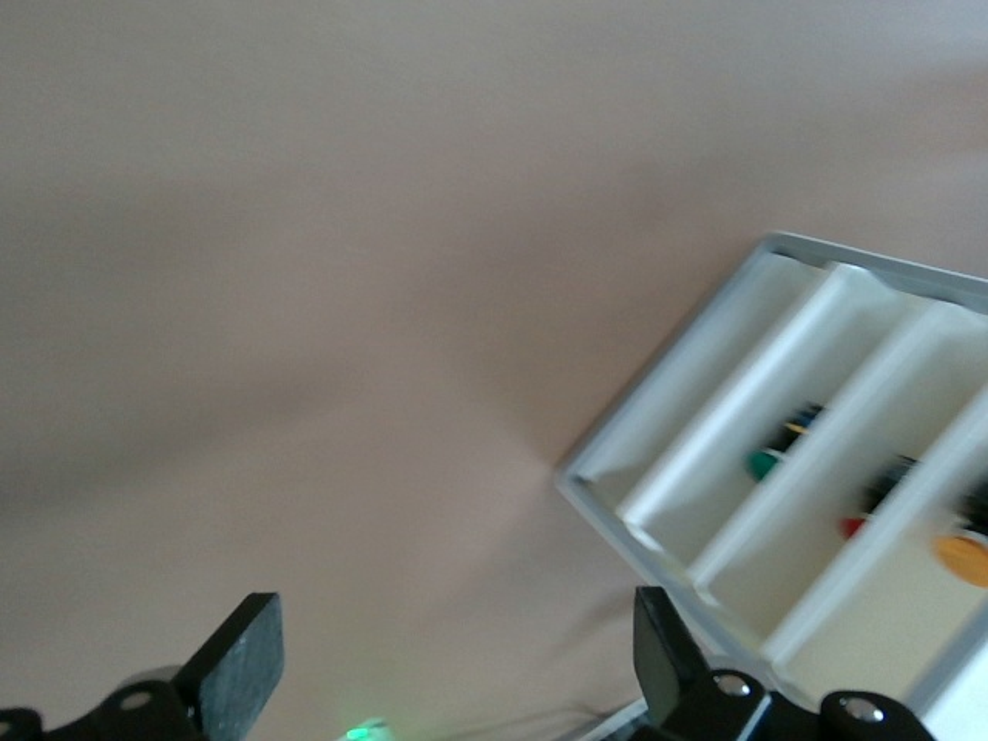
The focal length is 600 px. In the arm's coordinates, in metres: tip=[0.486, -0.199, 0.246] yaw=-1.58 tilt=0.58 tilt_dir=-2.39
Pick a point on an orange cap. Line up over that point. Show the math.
Orange cap: at (959, 558)
Spot straight below the gripper: (308, 301)
Gap right in the image ≈ 0.312 m
Gap up in the image ≈ -0.131 m
Image right, in the arm's axes = (cos(yaw), sin(yaw)) = (cos(-1.58), sin(-1.58)) = (-0.009, -1.000)
Image up, in the arm's axes = (-sin(yaw), cos(yaw)) = (1.000, -0.009)
Move = gap right × image right + gap up × image up = 0.312 × (-0.009, -1.000) + (-0.131) × (1.000, -0.009) = (-0.134, -0.311) m
New position = tip + move = (0.486, -0.199) + (-0.134, -0.311) = (0.352, -0.510) m
Distance to move = √((-0.134)² + (-0.311)²) = 0.339 m
Lined up to begin with (within 0.02 m)? 0.339 ≥ 0.02, so no
